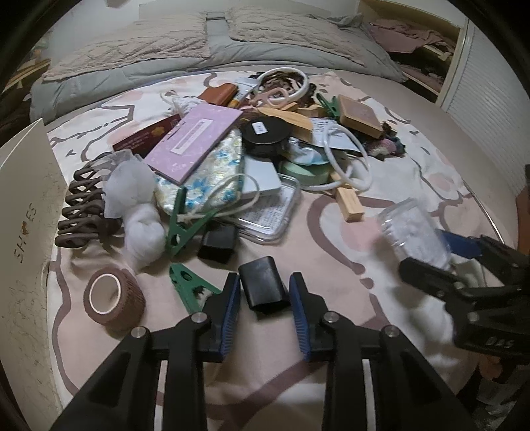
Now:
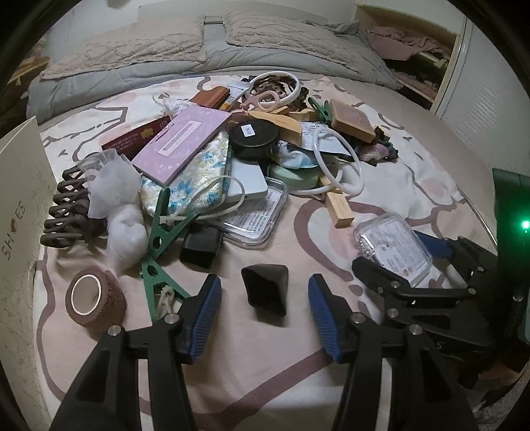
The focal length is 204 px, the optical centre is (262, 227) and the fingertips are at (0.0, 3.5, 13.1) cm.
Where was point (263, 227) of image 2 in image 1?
[277, 223]
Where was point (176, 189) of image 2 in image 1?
[191, 187]
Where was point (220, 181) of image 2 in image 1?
[236, 179]
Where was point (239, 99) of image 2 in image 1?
[247, 95]
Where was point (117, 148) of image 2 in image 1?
[130, 148]
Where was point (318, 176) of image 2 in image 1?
[328, 172]
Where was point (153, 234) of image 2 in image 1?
[171, 232]
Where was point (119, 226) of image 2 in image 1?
[136, 226]
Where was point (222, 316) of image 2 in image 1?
[242, 313]
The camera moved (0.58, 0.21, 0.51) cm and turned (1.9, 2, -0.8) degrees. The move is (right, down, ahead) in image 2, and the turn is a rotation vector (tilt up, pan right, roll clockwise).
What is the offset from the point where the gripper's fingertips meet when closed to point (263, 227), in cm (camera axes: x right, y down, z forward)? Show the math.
Same point in image 1: (277, 223)
Lens distortion: small
Corrected for the turn = (277, 223) rotated by (-1.9, -2, 0.8) degrees = (270, 230)
Shift in x = 270 − 263 = 7 px, too small to triangulate
Estimated depth ≈ 15.4 cm
Right of the camera = (x − centre x) × depth ÷ focal length = (263 − 262) × 15.4 ÷ 204 = 0.1 cm
Down from the camera = (y − centre y) × depth ÷ focal length = (227 − 227) × 15.4 ÷ 204 = 0.0 cm
Offset = (right, down, depth) − fingertips = (0.1, 0.0, 15.4) − (0.0, 3.5, 13.1) = (0.1, -3.5, 2.3) cm
Is that point where the fingertips would close? no
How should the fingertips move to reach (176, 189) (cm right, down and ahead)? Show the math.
Same point in image 1: (191, 187)
Lens distortion: small
Corrected for the turn = (191, 187) rotated by (-1.9, -2, 0.8) degrees = (184, 192)
Shift in x = 184 − 176 = 8 px, too small to triangulate
Estimated depth ≈ 14.4 cm
Right of the camera ≈ -6.6 cm
Down from the camera ≈ -2.9 cm
Offset = (right, down, depth) − fingertips = (-6.6, -2.9, 14.4) − (0.0, 3.5, 13.1) = (-6.6, -6.4, 1.3) cm
Is that point where the fingertips would close? no
